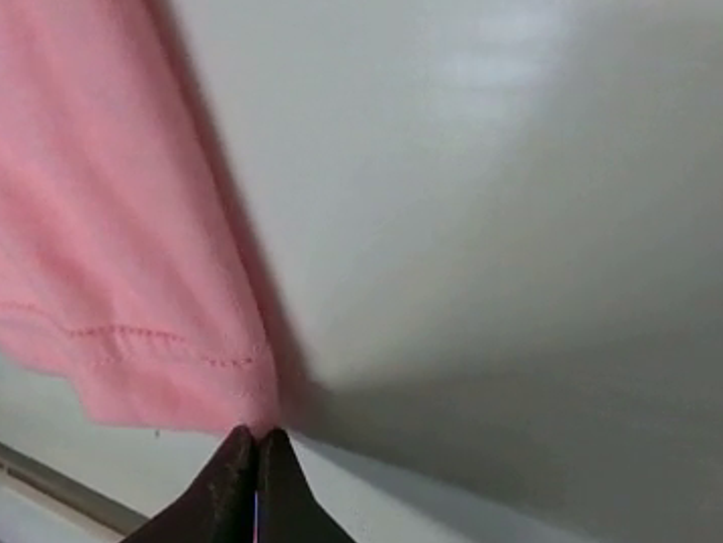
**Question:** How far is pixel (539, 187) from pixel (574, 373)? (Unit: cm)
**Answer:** 2.7

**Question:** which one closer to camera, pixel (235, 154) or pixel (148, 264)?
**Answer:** pixel (235, 154)

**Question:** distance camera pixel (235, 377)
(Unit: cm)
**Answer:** 14.0

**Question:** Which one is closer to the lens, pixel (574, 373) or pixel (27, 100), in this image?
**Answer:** pixel (574, 373)

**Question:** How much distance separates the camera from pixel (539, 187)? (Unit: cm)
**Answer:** 8.7

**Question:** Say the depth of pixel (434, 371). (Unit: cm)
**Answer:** 11.6

